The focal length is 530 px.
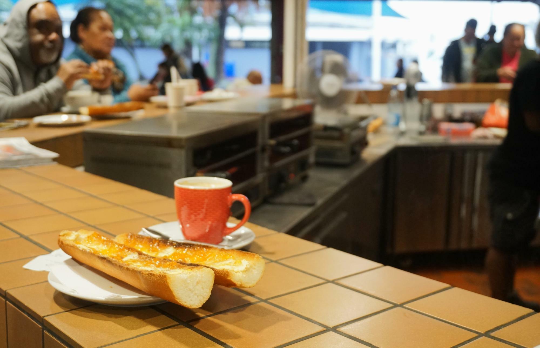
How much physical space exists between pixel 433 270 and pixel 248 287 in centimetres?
383

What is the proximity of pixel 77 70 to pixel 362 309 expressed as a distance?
2.06 metres

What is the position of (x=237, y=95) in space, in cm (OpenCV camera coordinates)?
(-21, -51, 347)

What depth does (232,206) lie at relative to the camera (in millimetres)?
1993

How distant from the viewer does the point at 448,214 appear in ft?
13.8

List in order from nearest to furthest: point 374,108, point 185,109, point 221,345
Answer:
point 221,345, point 185,109, point 374,108

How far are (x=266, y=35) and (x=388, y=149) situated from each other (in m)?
2.45

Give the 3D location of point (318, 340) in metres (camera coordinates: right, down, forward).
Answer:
(0.06, 0.21, 0.67)

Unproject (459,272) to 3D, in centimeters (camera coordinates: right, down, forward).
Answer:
(151, 79, 425)

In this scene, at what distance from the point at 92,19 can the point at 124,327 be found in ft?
9.71

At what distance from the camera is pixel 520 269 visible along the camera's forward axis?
430cm

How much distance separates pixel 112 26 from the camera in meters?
3.42

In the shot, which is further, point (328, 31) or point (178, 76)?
point (328, 31)

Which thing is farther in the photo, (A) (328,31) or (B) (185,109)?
(A) (328,31)

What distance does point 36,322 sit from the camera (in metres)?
0.74

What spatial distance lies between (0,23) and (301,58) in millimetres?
3223

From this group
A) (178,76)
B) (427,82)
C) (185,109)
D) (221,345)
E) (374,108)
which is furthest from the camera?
(427,82)

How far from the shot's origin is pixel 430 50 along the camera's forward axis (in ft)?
23.3

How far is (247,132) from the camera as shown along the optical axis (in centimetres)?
209

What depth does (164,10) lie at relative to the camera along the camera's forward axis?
7195 millimetres

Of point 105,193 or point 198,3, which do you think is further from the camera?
point 198,3

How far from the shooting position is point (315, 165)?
3549 mm

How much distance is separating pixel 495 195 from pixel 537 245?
191 cm
